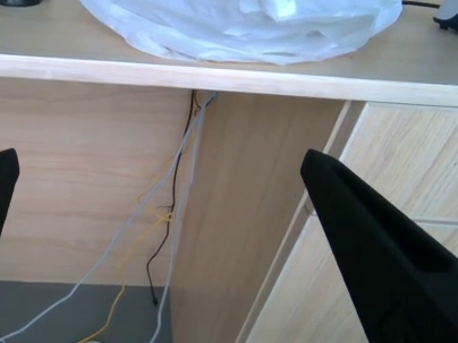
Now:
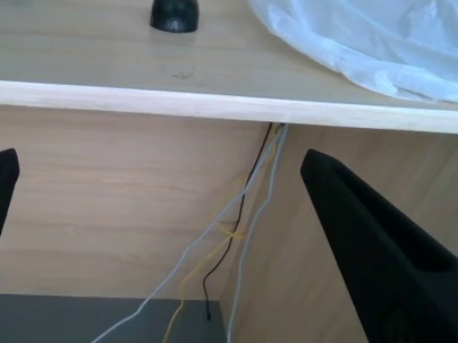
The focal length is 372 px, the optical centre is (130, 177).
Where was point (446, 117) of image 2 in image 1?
[193, 72]
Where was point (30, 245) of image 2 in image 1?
out of view
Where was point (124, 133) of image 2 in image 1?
[50, 116]
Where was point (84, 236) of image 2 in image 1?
[25, 219]
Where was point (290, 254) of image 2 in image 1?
[204, 234]
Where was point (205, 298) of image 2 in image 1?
[149, 283]
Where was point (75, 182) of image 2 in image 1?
hidden
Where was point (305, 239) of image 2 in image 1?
[213, 218]
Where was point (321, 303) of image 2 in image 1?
[220, 279]
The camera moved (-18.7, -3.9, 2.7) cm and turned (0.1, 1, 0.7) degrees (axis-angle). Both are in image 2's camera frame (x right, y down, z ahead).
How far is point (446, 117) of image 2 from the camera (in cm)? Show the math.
Match in image 1: (193, 72)
Lens distortion: too large to triangulate
Depth by eye ≈ 26.5 cm
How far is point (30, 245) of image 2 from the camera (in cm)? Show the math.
Match in image 1: out of view, so can't triangulate
Depth by eye ≈ 104.5 cm
